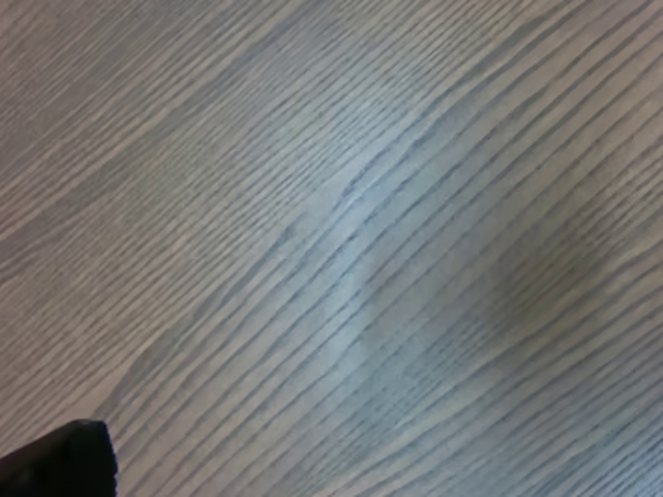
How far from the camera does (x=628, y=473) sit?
303 mm

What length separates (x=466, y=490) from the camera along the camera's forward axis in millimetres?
319

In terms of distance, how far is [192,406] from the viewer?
1.129 feet

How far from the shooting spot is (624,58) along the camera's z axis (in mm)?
291

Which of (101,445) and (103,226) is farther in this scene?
(103,226)

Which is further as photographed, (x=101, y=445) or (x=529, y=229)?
(x=529, y=229)

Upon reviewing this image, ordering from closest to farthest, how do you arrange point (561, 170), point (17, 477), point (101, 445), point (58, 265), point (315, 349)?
point (17, 477) < point (101, 445) < point (561, 170) < point (315, 349) < point (58, 265)

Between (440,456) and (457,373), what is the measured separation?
0.152 ft

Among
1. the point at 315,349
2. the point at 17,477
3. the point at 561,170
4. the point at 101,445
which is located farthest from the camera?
the point at 315,349

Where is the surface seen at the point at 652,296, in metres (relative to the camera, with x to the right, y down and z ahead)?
(0.165, 0.025, 0.295)

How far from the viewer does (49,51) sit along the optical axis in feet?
1.14

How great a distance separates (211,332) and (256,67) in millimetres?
145

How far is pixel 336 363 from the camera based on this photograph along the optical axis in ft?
1.08

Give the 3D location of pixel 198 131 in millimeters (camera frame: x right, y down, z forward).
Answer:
(-71, -64, 334)

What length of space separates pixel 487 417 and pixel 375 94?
18.1cm

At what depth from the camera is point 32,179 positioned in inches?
13.91

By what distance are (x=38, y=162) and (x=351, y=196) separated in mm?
178

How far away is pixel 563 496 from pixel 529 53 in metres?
0.23

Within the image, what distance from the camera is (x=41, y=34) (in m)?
0.35

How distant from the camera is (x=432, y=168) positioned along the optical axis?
0.31 metres

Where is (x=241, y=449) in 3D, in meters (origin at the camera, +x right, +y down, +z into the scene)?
(-0.048, 0.110, 0.341)

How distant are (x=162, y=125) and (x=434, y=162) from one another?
149 millimetres

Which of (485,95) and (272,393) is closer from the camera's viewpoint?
(485,95)
